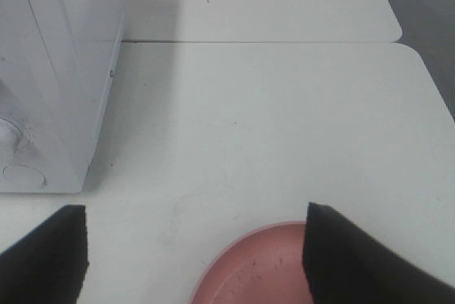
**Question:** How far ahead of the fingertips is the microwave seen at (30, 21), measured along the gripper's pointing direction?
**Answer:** The forward distance from the fingertips along the approach axis to the microwave seen at (30, 21) is 18.1 cm.

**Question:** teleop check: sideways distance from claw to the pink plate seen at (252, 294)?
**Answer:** Taken left-right from the claw, the pink plate seen at (252, 294) is located 5.1 cm to the right.

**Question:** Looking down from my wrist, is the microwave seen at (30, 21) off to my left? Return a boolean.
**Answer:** true

